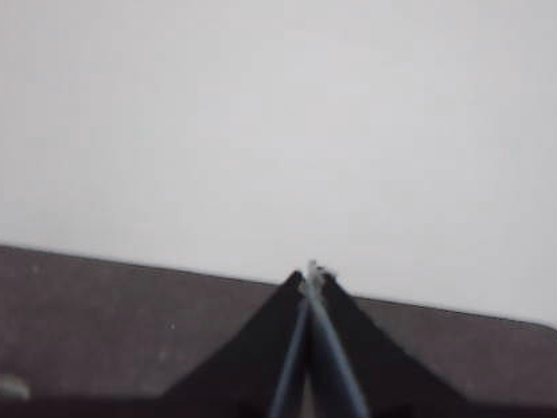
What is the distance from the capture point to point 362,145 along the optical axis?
801mm

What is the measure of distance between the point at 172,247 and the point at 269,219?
144mm

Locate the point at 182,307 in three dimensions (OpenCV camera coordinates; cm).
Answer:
(-12.1, 12.3, 78.5)

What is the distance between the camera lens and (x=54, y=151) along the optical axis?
0.83 m

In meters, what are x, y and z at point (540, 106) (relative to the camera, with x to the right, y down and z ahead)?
(0.331, -0.129, 0.745)

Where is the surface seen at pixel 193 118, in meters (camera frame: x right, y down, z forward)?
(-0.113, -0.120, 0.805)

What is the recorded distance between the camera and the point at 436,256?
843 mm

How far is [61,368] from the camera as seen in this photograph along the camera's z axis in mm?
654

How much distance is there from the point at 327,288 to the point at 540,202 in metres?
0.75

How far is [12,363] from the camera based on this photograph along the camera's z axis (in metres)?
0.65

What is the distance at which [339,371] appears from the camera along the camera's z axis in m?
0.09

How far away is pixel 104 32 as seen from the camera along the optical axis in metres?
0.77

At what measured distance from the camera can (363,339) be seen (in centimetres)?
9.9

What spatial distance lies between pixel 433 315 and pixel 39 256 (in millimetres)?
547

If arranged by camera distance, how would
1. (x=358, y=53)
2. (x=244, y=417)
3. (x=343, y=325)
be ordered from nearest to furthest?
(x=244, y=417) < (x=343, y=325) < (x=358, y=53)

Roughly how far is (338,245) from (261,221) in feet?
0.37

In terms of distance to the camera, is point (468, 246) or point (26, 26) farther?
point (468, 246)

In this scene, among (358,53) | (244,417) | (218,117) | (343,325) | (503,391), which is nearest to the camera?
(244,417)

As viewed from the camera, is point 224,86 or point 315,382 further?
point 224,86

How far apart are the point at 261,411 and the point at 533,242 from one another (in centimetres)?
81.4

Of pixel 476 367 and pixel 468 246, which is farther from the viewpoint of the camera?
pixel 468 246

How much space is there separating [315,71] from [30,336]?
454 mm

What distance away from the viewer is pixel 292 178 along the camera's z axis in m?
0.83
